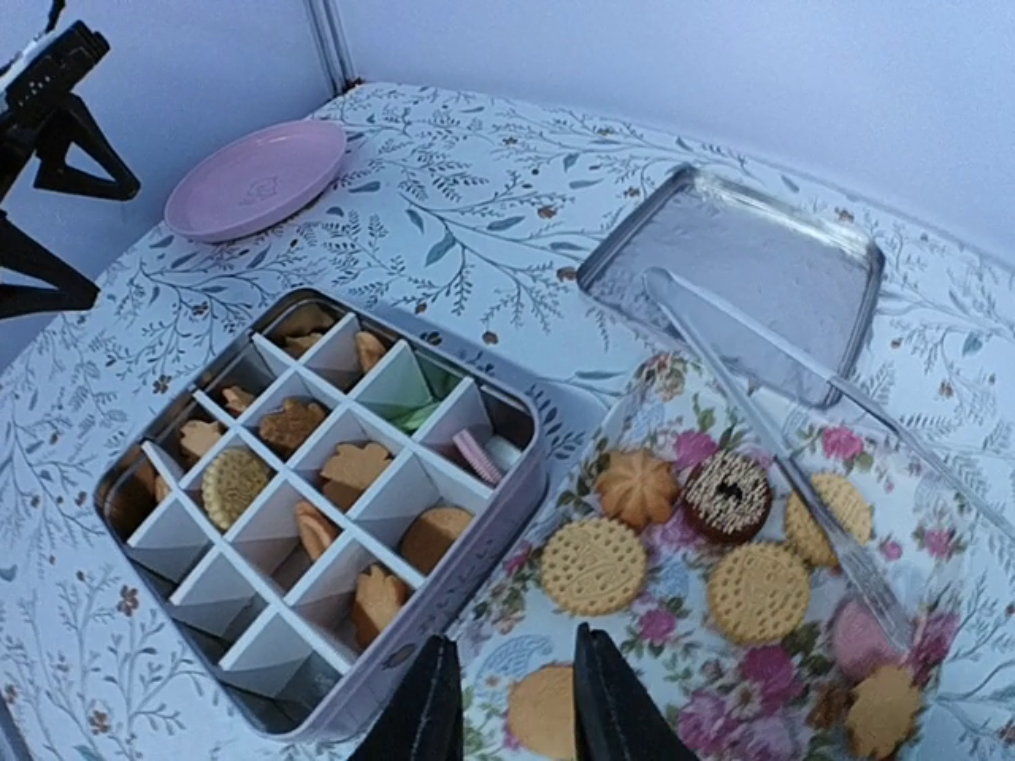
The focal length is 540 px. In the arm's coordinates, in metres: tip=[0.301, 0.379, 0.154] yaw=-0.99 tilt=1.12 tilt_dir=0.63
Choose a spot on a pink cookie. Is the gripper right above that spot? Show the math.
Pink cookie: pixel (861, 649)
Spot straight below the gripper: (551, 701)
Offset right in the picture ~ 0.143 m
Offset up in the picture ~ 0.002 m
Picture right, in the arm's axes = (cos(yaw), sin(yaw)) = (cos(-0.99), sin(-0.99)) = (0.549, -0.836)
Picture up, in the arm's axes = (-sin(yaw), cos(yaw)) = (0.836, 0.549)
Move = offset right * picture right + offset up * picture up = 0.143 * (0.549, -0.836) + 0.002 * (0.836, 0.549) = (0.080, -0.118) m
Target = tip + move = (0.301, 0.379) + (0.080, -0.118) = (0.381, 0.261) m
Length of the move = sqrt(0.080**2 + (-0.118)**2) = 0.143 m
Lined up (within 0.02 m)? 0.143 >= 0.02, so no
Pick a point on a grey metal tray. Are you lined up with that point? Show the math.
Grey metal tray: pixel (798, 270)
Spot straight below the gripper: (551, 701)
Offset right in the picture ~ 0.192 m
Offset up in the picture ~ 0.253 m
Picture right, in the arm's axes = (cos(yaw), sin(yaw)) = (cos(-0.99), sin(-0.99)) = (0.549, -0.836)
Picture up, in the arm's axes = (-sin(yaw), cos(yaw)) = (0.836, 0.549)
Move = offset right * picture right + offset up * picture up = 0.192 * (0.549, -0.836) + 0.253 * (0.836, 0.549) = (0.317, -0.022) m
Target = tip + move = (0.301, 0.379) + (0.317, -0.022) = (0.618, 0.357) m
Length of the move = sqrt(0.317**2 + (-0.022)**2) = 0.318 m
Lined up (within 0.02 m)? 0.318 >= 0.02, so no
